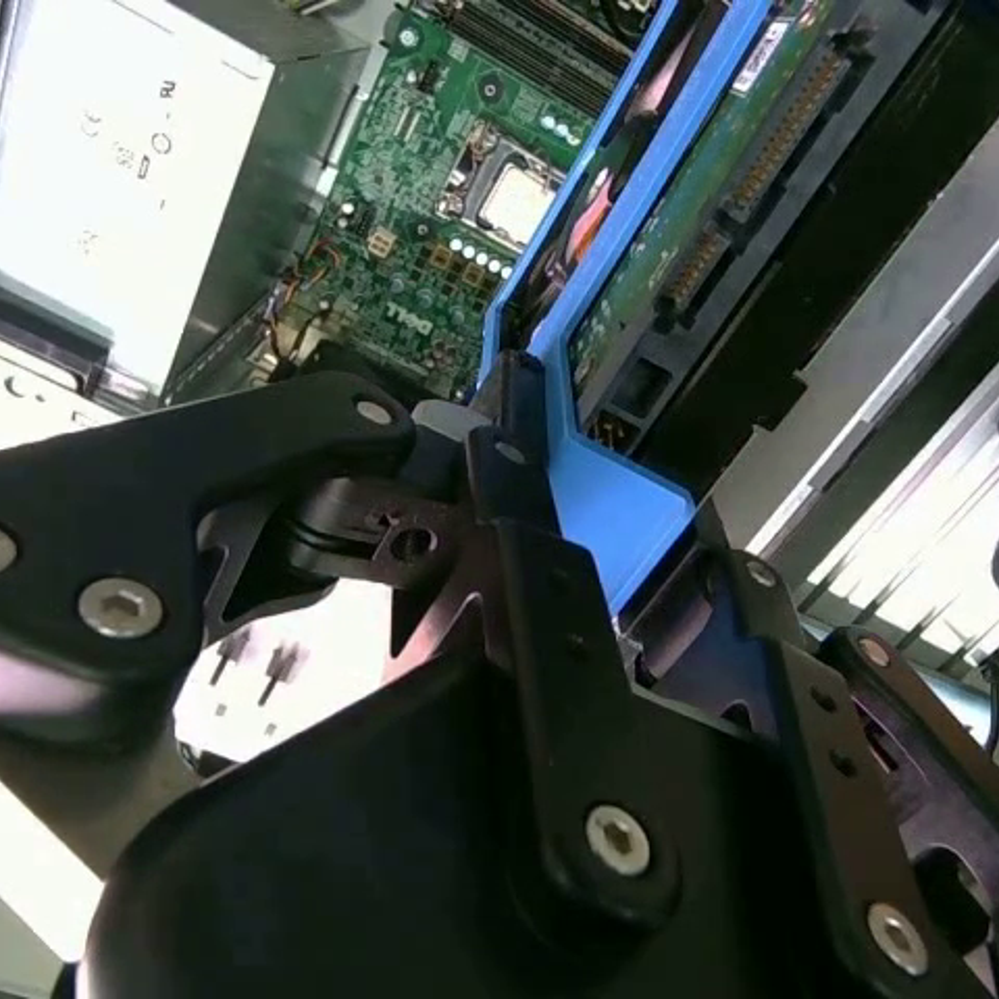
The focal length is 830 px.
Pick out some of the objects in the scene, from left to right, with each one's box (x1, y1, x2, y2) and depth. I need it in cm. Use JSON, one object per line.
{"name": "green motherboard", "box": [279, 10, 593, 398], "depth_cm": 39.9}
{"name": "green motherboard", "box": [570, 0, 832, 391], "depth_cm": 13.3}

